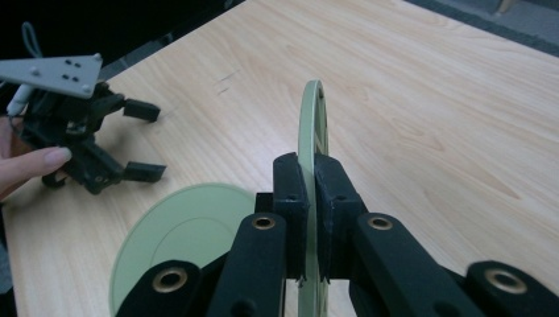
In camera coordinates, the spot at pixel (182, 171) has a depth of 325 mm.
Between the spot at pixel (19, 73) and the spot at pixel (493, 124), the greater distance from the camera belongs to the spot at pixel (493, 124).
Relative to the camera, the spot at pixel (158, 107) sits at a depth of 364 mm.
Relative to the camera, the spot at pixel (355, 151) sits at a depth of 299 mm.
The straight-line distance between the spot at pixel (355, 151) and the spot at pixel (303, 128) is 191 mm.
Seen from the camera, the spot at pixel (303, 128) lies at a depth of 120 mm.
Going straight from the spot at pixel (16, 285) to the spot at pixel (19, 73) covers 206 mm.
